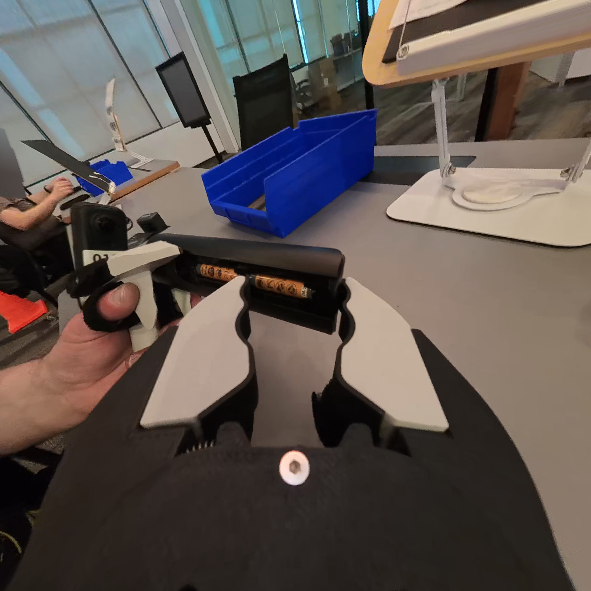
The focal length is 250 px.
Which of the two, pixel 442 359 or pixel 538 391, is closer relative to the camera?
pixel 442 359

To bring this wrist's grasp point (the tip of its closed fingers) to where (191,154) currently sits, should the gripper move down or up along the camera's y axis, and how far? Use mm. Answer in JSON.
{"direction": "up", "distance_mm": 2614}

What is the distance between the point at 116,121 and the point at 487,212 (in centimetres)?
239.1

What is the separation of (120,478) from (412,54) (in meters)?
0.382

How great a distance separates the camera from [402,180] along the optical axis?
44.4 cm

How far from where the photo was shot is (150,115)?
4147mm

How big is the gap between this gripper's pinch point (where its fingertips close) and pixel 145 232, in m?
0.902

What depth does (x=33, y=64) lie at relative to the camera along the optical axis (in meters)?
3.202

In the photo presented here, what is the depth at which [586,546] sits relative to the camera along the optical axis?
4.75 inches

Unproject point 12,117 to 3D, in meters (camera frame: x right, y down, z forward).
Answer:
(-3.687, -2.318, 3.233)

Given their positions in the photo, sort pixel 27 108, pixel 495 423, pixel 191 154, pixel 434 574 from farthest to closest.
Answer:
1. pixel 191 154
2. pixel 27 108
3. pixel 495 423
4. pixel 434 574

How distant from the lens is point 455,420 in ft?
0.205

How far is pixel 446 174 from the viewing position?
37.3 centimetres

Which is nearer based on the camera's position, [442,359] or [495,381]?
[442,359]

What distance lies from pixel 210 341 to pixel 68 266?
2223mm

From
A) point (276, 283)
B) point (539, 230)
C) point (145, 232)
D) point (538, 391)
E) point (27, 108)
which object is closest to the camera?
point (276, 283)

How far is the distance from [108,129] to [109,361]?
17.401 feet

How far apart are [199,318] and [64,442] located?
0.954ft

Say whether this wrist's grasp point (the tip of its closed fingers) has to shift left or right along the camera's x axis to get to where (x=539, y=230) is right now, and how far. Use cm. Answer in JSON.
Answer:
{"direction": "right", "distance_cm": 26.1}

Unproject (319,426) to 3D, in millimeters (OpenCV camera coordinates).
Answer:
(19, 103, 195)

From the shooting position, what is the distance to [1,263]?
1512mm

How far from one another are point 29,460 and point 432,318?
891mm

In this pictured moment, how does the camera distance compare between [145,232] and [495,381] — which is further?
[145,232]

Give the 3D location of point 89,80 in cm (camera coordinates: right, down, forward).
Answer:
(-296.8, -309.2, 356.5)

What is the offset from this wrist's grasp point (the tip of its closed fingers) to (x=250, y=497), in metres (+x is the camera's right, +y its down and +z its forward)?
(-0.008, 0.045, -0.099)

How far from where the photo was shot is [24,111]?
3.282 meters

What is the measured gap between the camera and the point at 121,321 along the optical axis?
0.192m
